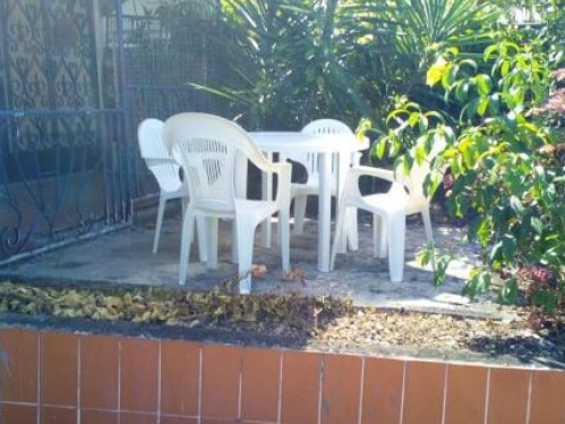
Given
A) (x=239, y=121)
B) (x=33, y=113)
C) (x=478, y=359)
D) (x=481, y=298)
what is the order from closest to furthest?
(x=478, y=359) → (x=481, y=298) → (x=33, y=113) → (x=239, y=121)

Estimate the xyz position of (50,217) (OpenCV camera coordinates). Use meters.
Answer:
(-1.47, 0.03, 4.15)

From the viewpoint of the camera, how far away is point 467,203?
2396mm

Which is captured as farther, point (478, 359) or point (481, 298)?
point (481, 298)

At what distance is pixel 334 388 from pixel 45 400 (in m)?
0.97

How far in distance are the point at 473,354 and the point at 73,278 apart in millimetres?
2042

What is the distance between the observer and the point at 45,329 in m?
2.23

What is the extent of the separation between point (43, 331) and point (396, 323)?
50.1 inches

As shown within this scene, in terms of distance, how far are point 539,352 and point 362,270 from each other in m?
1.58

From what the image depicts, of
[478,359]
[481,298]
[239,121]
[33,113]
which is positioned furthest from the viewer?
[239,121]

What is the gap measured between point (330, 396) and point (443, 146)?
998 mm

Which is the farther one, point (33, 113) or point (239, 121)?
point (239, 121)

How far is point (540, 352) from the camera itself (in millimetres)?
2225

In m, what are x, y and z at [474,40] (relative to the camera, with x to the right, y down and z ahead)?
(1.58, -1.41, 5.46)

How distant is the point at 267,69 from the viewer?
19.4 feet

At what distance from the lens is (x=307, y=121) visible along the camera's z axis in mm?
5804

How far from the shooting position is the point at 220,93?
5.83m

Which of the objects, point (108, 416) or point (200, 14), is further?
point (200, 14)

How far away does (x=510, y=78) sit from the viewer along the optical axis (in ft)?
7.82

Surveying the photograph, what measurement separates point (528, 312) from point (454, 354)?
2.19ft

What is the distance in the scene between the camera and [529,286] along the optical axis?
246 cm

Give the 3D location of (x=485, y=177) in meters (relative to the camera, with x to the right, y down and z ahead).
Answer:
(0.70, -0.12, 2.30)

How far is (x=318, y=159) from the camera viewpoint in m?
3.70
